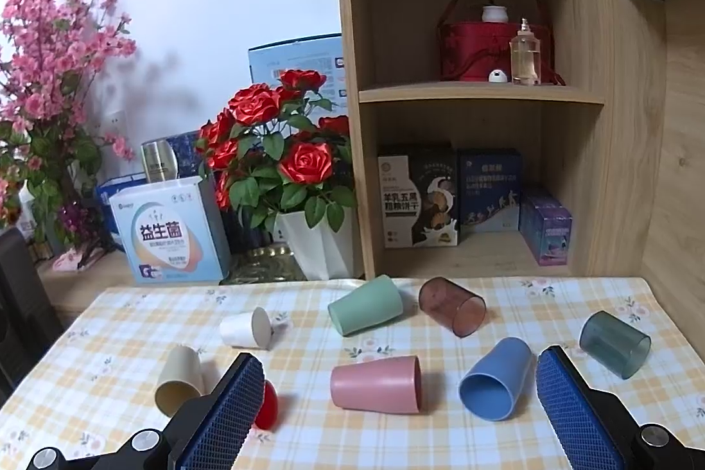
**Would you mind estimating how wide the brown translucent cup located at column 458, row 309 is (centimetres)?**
Something like 6.6cm.

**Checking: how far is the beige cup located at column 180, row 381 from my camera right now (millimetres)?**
The camera is 435mm from the beige cup located at column 180, row 381.

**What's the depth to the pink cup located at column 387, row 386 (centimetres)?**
Its depth is about 44.4cm.

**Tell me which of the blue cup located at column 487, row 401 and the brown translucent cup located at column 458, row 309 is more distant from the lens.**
The brown translucent cup.

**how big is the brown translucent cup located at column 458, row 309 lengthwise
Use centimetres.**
11.1cm.

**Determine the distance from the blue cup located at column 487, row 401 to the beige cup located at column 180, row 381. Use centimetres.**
It comes to 39.2cm.

